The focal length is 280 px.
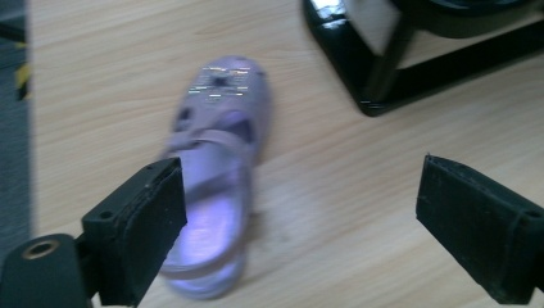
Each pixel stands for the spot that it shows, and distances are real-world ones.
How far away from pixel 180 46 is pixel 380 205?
0.765 feet

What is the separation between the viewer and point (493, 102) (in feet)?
0.778

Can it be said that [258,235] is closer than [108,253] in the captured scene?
No

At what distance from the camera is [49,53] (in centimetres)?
27.4

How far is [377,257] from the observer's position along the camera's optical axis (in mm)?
188

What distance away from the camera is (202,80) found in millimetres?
226

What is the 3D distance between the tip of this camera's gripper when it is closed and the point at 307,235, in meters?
0.097

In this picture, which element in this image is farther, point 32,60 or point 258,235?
point 32,60

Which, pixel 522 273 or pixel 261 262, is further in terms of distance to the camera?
pixel 261 262

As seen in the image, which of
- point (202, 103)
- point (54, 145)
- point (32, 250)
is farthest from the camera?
point (54, 145)

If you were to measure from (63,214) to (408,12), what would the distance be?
10.50 inches

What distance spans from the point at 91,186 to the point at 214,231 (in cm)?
12.1

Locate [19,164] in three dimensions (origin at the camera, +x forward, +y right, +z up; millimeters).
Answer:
(825, -753, -32)

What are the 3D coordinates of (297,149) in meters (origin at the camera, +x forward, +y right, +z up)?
(0.223, 0.020, 0.004)

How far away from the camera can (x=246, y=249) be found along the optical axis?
0.631 ft

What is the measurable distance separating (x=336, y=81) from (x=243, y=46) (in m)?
0.097

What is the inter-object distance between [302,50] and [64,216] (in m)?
0.242

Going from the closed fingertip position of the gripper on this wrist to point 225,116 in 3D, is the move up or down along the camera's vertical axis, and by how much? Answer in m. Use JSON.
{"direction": "up", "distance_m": 0.035}

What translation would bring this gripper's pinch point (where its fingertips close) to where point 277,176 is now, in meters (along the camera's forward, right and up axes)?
(0.101, -0.005, -0.010)

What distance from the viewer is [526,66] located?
25.2 centimetres

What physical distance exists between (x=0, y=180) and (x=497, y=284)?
1.126 metres

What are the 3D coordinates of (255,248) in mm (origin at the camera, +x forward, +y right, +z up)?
(192, -11, -65)

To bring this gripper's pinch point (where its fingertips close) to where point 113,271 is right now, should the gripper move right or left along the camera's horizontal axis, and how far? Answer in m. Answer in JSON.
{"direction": "left", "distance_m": 0.046}

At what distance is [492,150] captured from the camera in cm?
21.9

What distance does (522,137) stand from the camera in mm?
223

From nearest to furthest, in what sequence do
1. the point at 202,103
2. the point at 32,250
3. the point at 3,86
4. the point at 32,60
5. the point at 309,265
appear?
1. the point at 32,250
2. the point at 309,265
3. the point at 202,103
4. the point at 32,60
5. the point at 3,86

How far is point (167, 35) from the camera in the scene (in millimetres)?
281
